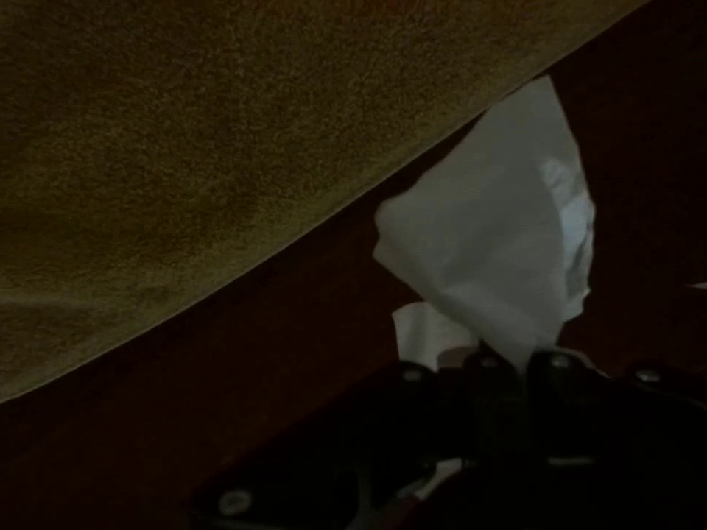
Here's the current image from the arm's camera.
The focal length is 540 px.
Q: How far is the napkin at <493, 228> from where the picture was taken? No need to be exact.
A: 0.13 metres.
Q: How far off is the point at <336, 308> from whoever took this picture? No need to be exact.
A: 0.27 metres.
Q: I'd like to know which is nearer the camera: the point at <454, 182> or the point at <408, 21>.
A: The point at <454, 182>.
Q: In this picture, how far from the camera is the point at <8, 426>? No need to be exact.
A: 0.31 metres.
